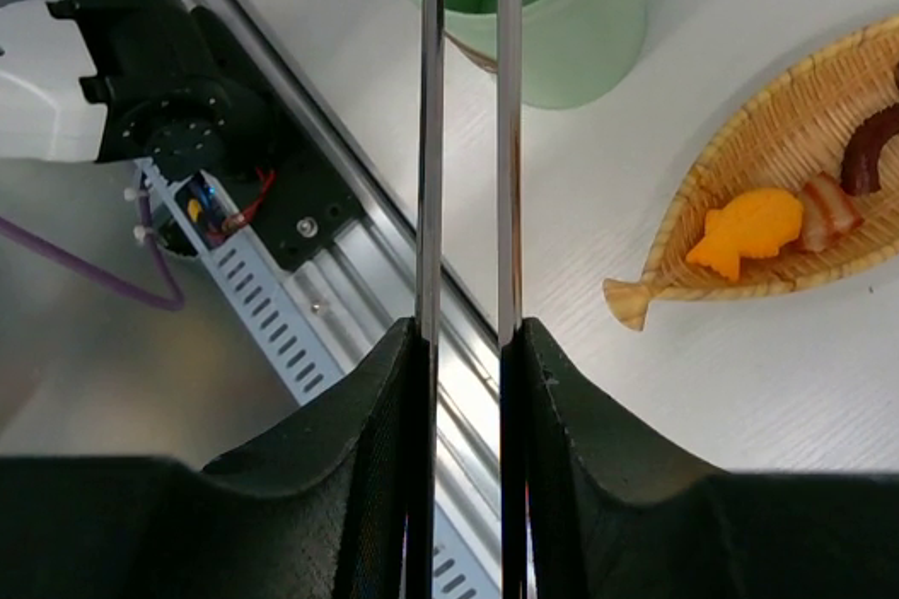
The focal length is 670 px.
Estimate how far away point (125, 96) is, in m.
0.316
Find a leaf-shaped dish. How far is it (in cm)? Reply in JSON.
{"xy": [788, 135], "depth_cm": 36.4}
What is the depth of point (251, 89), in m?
0.441
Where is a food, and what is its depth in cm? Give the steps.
Location: (759, 220)
Endpoints: (696, 263), (795, 197)
Size in pixels = √((795 - 696)² + (263 - 197)²) = 119 px
Real size ≈ 6.1 cm
Depth = focal length · real size / size in pixels = 670 · 6.1 / 119 = 34.3 cm
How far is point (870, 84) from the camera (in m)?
0.352
